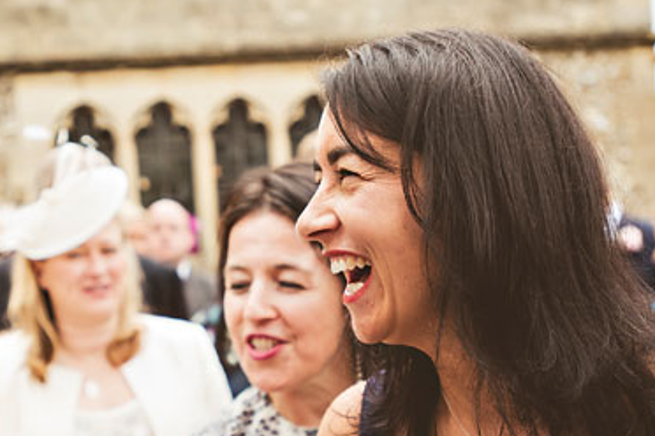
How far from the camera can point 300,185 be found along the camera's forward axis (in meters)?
3.18

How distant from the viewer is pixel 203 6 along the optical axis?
15449 mm

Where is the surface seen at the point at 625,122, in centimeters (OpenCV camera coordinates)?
(401, -128, 1673)

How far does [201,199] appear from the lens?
15.2m

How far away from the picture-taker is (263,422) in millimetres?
3074

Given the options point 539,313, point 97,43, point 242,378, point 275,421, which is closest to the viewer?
point 539,313

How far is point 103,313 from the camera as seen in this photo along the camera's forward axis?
427 cm

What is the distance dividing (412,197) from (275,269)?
1222 millimetres

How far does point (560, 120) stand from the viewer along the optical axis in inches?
79.6

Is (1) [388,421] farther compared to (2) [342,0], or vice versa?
(2) [342,0]

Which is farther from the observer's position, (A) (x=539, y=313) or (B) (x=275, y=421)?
(B) (x=275, y=421)

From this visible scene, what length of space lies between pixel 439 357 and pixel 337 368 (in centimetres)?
110

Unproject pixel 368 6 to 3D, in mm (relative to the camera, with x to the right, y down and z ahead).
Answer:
(512, -2775, 15764)

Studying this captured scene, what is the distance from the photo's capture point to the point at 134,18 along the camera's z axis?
15.1m

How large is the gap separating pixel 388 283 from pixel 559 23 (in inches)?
595

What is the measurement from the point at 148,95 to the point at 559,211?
13.7m

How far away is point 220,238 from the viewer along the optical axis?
3368mm

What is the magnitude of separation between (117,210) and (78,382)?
0.75 m

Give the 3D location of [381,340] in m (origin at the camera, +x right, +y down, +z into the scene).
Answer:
(0.09, 0.21, 2.02)

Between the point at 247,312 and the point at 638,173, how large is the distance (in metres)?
14.5

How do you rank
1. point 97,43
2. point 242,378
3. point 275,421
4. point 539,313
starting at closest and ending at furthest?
point 539,313 → point 275,421 → point 242,378 → point 97,43

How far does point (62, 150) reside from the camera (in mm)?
4953
